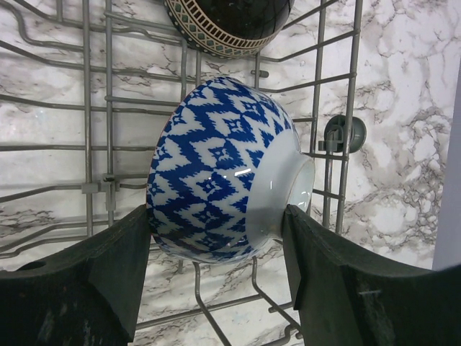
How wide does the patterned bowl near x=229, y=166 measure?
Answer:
6.7 cm
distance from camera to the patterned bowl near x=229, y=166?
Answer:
12.4 cm
